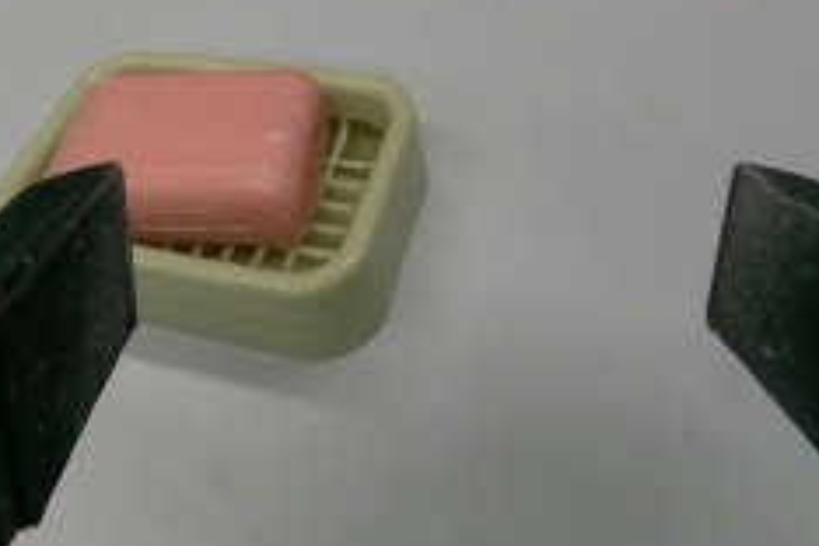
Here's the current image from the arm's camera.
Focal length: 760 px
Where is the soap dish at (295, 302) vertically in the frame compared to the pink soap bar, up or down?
down
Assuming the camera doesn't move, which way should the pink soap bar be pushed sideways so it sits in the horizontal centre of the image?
right
